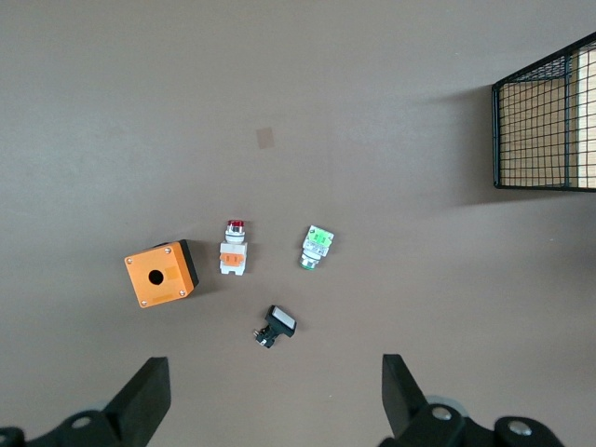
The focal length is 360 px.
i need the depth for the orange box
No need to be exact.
I'd estimate 0.51 m.

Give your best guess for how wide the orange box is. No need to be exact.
Approximately 0.09 m.

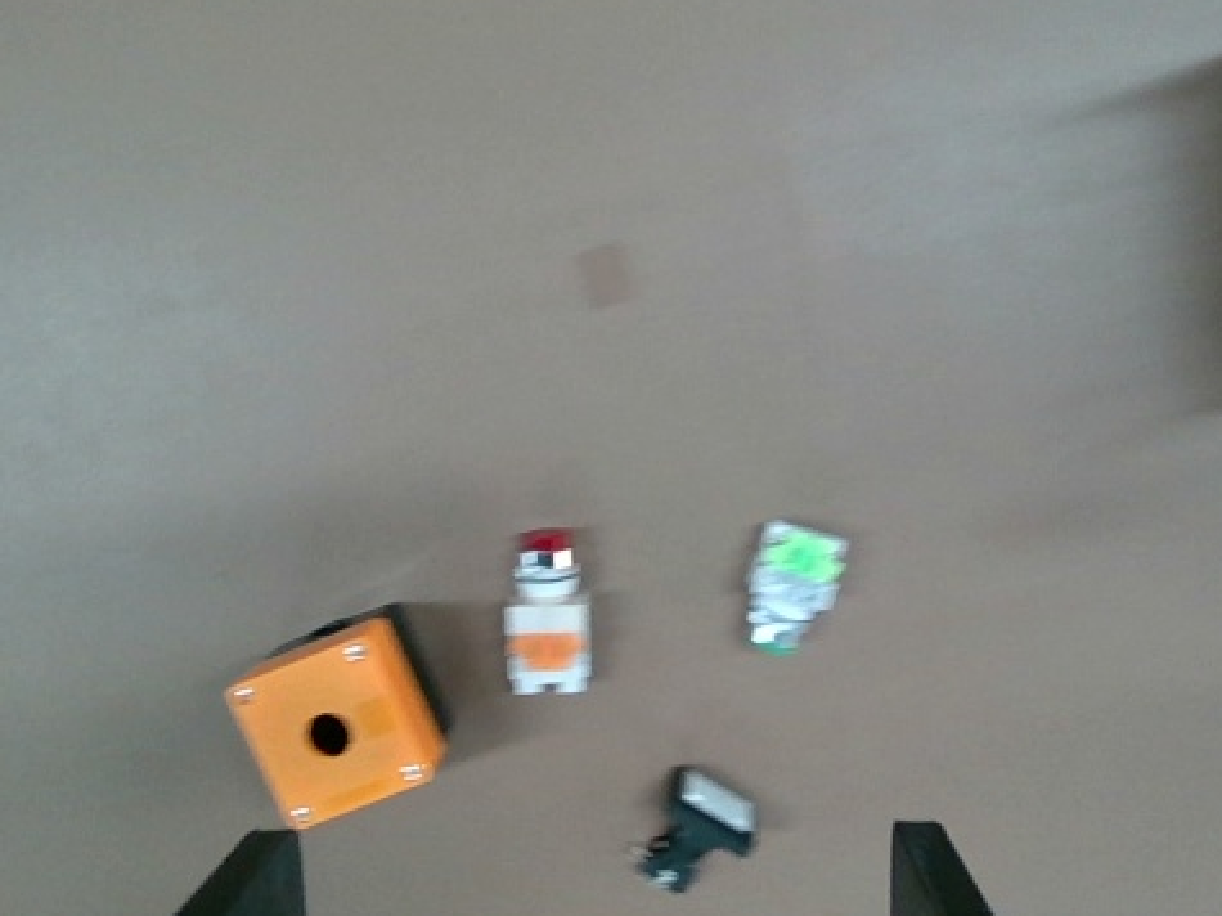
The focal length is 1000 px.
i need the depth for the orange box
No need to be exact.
I'd estimate 0.48 m.

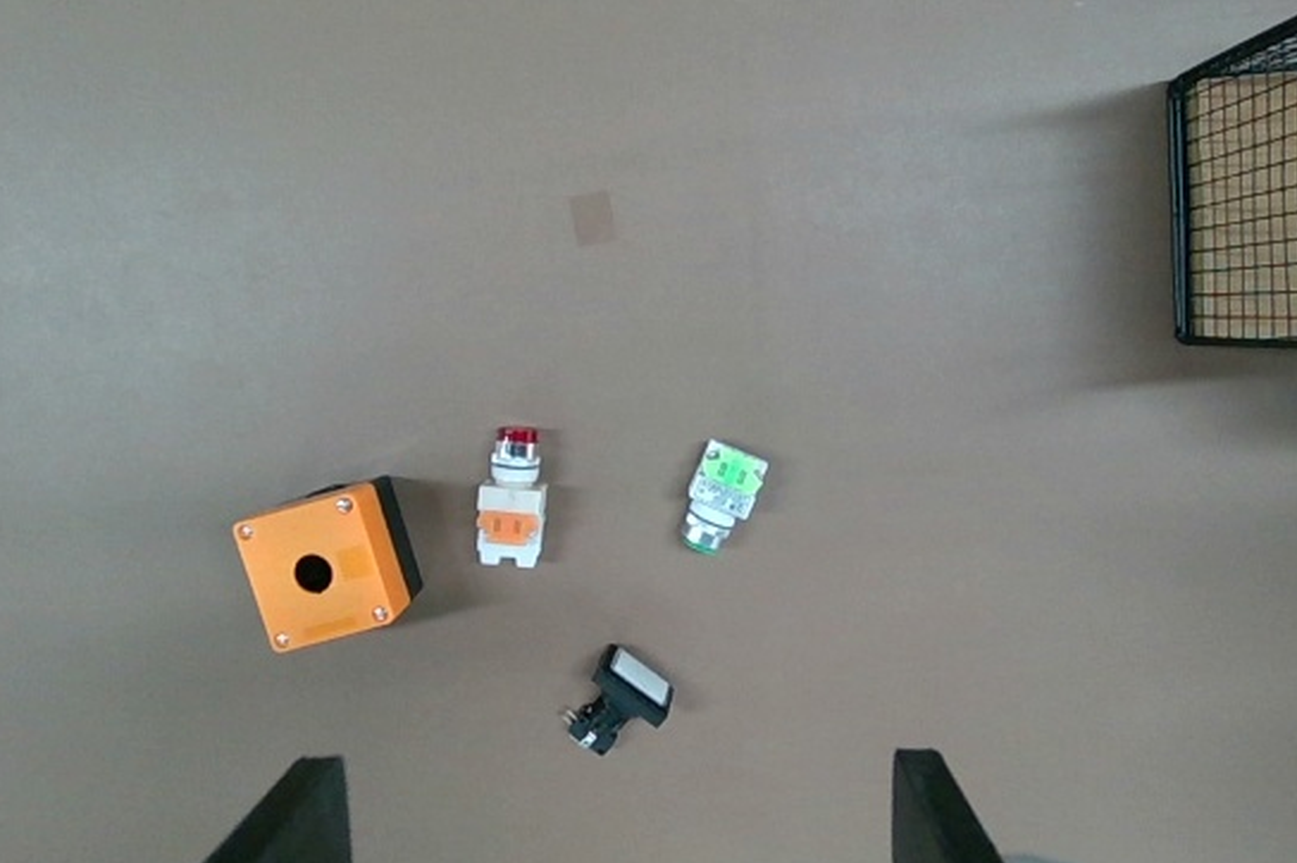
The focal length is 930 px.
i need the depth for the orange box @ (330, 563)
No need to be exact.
I'd estimate 0.52 m.

